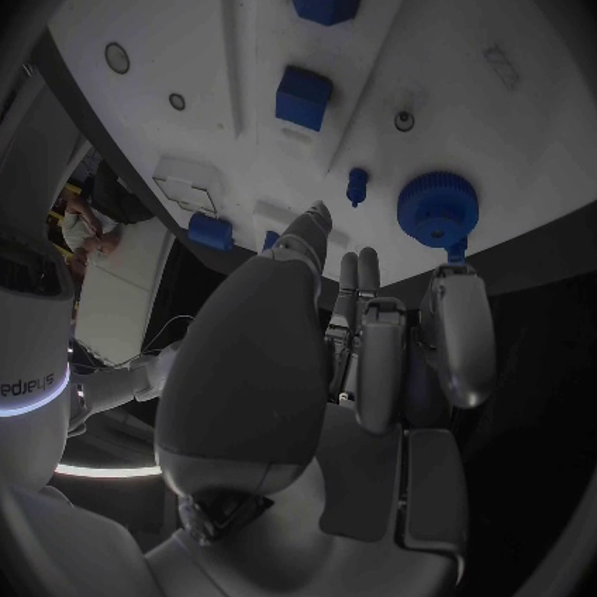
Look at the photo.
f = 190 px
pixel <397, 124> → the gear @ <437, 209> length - 6.2 cm.
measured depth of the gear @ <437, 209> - 10.2 cm.
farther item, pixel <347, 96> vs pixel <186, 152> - Pixel <186, 152>.
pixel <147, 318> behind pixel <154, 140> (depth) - 109.5 cm.
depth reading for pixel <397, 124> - 6.6 cm.
